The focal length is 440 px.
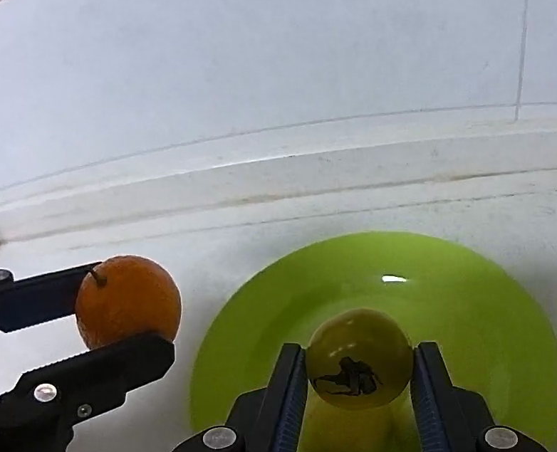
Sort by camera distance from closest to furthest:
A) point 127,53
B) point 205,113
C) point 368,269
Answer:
point 368,269
point 127,53
point 205,113

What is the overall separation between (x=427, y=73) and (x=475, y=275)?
0.17m

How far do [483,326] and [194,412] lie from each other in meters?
0.18

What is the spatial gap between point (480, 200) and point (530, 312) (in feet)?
0.44

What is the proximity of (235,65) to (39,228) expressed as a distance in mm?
292

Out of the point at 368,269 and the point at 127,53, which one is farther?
the point at 127,53

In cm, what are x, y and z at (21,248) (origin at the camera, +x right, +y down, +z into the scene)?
(-30.0, 2.4, 44.5)

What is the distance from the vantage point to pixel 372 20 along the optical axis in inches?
11.62

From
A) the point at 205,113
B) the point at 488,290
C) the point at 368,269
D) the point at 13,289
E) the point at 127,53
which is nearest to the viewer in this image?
the point at 13,289

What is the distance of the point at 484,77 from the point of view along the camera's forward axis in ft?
1.03

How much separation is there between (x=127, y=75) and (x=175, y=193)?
118 millimetres

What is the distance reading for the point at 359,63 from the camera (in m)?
0.32

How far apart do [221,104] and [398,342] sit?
0.948ft

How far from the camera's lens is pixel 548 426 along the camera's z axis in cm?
18.0

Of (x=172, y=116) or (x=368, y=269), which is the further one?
(x=172, y=116)

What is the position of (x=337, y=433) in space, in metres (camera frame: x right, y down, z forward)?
(0.025, 0.097, 0.188)

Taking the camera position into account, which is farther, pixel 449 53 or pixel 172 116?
pixel 172 116

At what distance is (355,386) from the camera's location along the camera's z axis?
0.353 feet

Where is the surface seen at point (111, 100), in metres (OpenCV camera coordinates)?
(-0.150, -0.108, 0.356)

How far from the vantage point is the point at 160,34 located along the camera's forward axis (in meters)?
0.31

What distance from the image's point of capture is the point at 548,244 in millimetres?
289

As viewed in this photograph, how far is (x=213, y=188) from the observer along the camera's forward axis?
1.298 feet

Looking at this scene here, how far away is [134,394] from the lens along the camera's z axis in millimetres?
280
